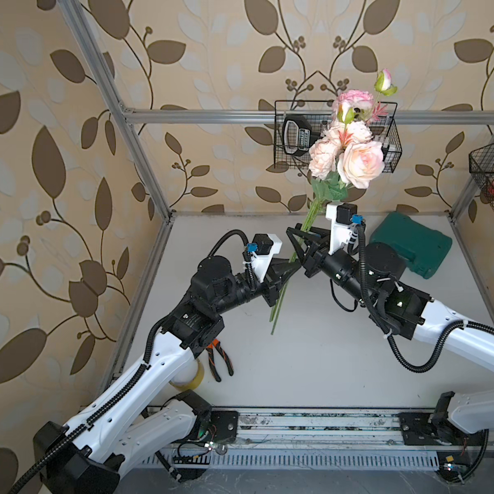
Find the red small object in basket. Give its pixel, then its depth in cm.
(492, 189), 83.4 cm
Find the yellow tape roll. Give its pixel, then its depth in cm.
(195, 382), 80.5 cm
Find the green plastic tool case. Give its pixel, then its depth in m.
(433, 247), 1.051 m
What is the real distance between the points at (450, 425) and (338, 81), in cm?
89.9
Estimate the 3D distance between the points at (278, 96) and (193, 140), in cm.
31.7
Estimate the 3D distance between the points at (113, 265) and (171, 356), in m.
0.580
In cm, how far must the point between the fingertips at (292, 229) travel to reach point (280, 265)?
7.8
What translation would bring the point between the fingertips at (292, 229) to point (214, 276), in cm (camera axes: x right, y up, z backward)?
-13.0, -8.4, 11.7
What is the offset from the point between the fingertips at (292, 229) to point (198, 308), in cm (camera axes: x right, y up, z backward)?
-17.5, -15.0, 5.6
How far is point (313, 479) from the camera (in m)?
0.693
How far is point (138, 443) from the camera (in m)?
0.507
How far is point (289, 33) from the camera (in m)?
0.779
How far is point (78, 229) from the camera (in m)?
0.772
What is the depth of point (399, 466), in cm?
70.6
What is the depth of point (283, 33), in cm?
77.9
